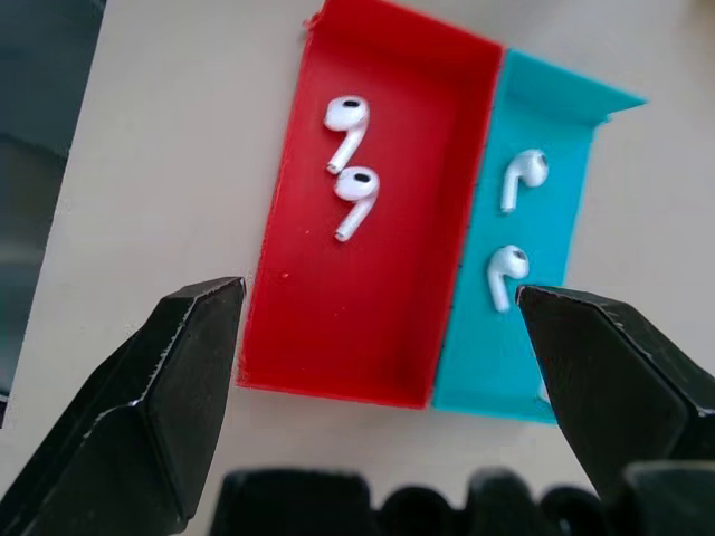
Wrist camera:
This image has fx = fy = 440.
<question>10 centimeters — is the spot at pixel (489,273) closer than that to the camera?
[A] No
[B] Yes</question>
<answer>[A]</answer>
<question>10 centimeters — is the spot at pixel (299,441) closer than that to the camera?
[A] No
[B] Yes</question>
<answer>[A]</answer>
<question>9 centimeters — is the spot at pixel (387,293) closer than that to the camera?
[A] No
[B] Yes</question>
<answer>[A]</answer>
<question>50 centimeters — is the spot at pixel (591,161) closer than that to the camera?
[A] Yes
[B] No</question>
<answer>[A]</answer>
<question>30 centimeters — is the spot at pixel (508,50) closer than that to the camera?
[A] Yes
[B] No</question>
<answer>[A]</answer>
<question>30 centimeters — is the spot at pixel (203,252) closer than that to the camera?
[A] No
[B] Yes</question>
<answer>[B]</answer>
